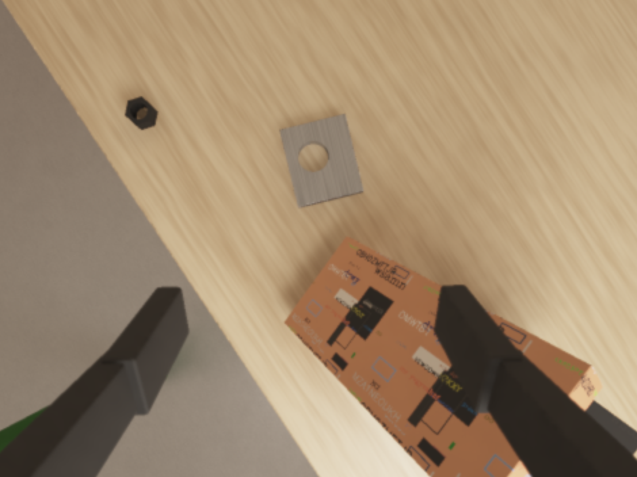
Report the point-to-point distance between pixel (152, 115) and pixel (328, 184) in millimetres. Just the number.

190

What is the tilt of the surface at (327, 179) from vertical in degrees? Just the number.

90

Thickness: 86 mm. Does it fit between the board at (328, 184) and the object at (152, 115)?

Yes

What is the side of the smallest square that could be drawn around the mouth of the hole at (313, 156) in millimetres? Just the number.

31

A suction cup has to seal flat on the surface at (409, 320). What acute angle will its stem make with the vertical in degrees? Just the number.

50

